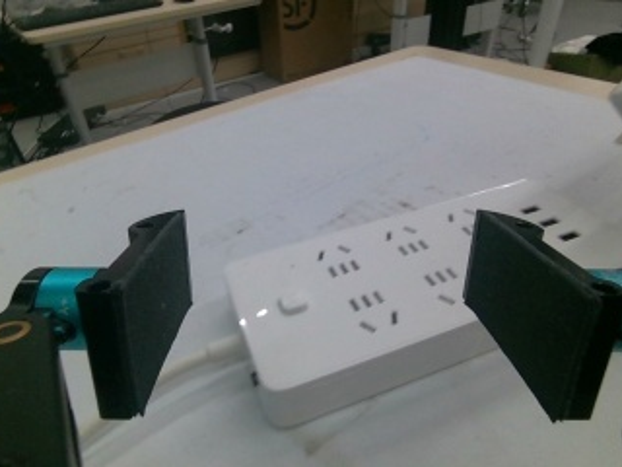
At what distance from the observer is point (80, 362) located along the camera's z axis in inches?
8.60

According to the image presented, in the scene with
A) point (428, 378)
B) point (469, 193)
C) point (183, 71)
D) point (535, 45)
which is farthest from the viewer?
point (535, 45)

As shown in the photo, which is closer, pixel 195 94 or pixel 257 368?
pixel 257 368

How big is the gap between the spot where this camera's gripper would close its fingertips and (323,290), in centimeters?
10.0

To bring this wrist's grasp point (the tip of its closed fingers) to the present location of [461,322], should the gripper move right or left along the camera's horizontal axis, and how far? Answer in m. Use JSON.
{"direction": "right", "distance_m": 0.063}

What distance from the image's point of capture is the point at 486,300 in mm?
104

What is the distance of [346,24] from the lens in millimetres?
2685

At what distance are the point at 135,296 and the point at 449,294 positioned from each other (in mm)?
167

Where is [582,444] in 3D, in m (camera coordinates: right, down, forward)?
(0.112, 0.087, 0.178)

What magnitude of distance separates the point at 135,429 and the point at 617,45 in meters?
2.474

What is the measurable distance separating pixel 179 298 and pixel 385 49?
10.205 ft

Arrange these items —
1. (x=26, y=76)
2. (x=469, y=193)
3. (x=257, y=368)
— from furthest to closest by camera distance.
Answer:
1. (x=26, y=76)
2. (x=469, y=193)
3. (x=257, y=368)

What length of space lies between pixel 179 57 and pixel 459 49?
118.4cm

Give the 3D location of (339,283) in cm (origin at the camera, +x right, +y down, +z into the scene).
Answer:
(1.4, 2.5, 21.6)

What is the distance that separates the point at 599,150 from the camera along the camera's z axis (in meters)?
0.376

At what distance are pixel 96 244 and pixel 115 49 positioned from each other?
7.857ft

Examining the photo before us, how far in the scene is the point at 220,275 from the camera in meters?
0.268

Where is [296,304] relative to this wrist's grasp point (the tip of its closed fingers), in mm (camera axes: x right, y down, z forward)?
(-12, 26, 88)

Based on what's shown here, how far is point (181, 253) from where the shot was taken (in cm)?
9.9

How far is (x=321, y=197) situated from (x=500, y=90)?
305 mm

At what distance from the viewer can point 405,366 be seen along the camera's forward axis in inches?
7.59

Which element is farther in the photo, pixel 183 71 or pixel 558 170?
pixel 183 71

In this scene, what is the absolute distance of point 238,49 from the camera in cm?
273.1

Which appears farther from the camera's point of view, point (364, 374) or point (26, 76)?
point (26, 76)

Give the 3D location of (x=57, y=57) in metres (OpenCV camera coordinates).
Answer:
(-0.935, -0.648, 1.502)

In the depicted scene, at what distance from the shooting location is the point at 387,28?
284.6 cm

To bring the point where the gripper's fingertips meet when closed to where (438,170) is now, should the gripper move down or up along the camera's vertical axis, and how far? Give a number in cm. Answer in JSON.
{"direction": "up", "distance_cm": 6.1}
